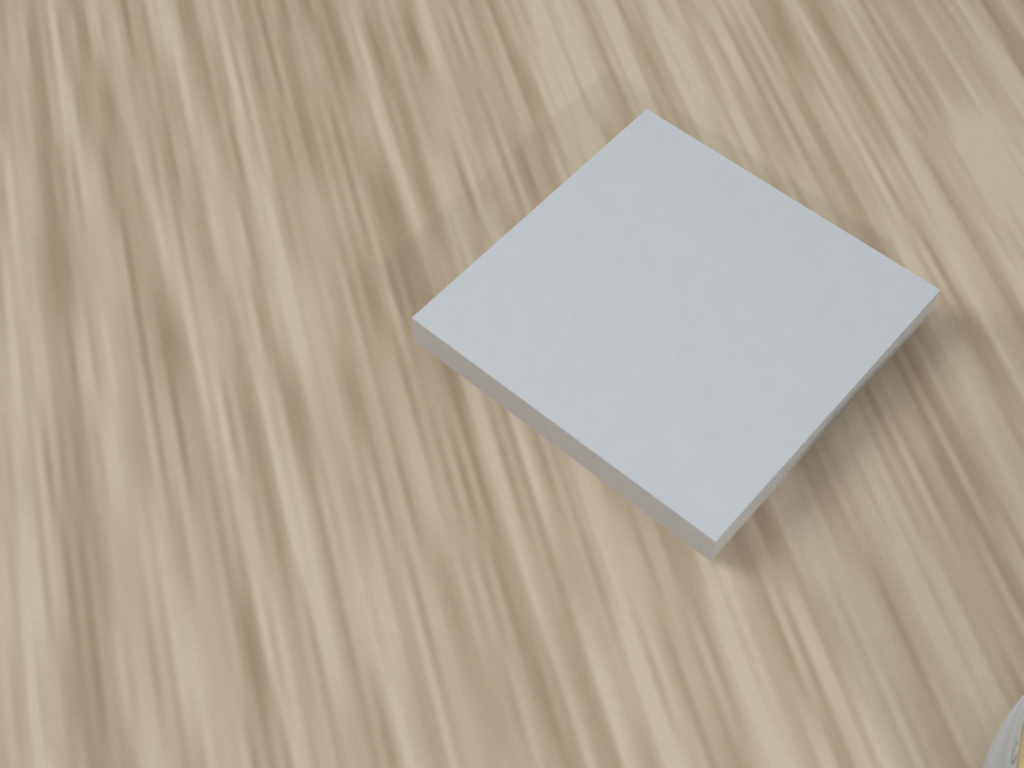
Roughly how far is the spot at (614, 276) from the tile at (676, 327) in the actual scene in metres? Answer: roughly 0.018 metres
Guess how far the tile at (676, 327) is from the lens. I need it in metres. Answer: 0.305 metres or so.
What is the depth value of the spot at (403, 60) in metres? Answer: Close to 0.360 metres.
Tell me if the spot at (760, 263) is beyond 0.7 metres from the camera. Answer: No.
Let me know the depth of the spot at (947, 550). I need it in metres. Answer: Depth: 0.286 metres.
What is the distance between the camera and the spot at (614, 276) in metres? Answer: The spot at (614, 276) sits about 0.312 metres away.
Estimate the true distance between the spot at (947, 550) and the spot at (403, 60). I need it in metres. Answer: It's about 0.176 metres.
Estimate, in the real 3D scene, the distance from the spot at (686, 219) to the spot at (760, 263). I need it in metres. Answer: Looks like 0.020 metres.
